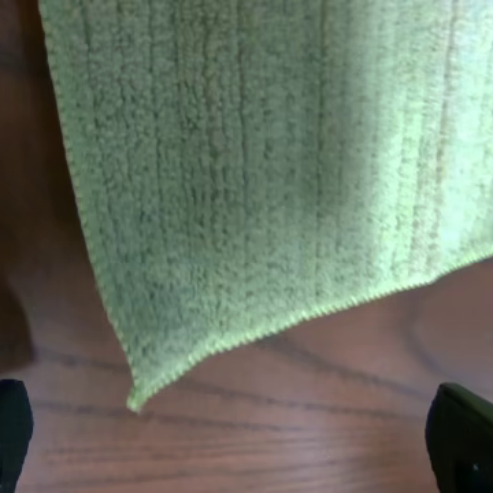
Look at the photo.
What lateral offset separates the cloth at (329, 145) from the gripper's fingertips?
Right 3 cm.
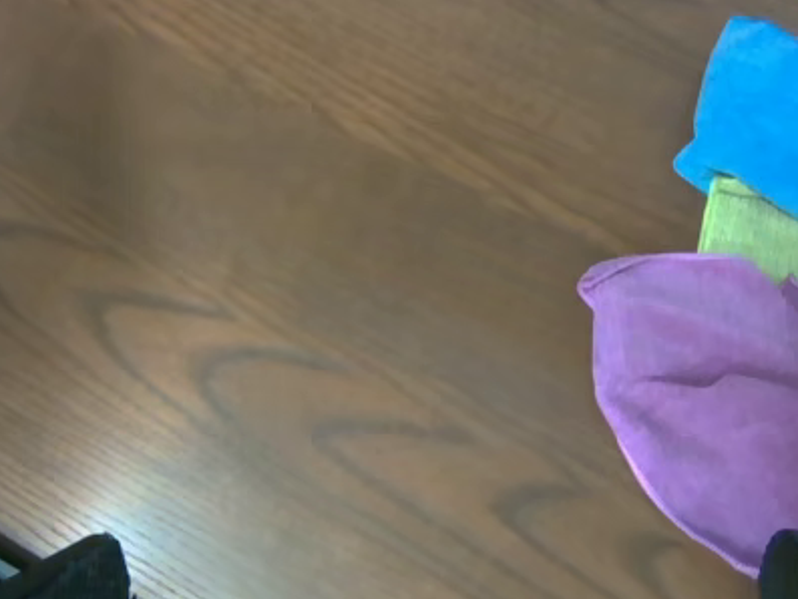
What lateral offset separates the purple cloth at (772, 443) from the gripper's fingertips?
Right 23 cm.
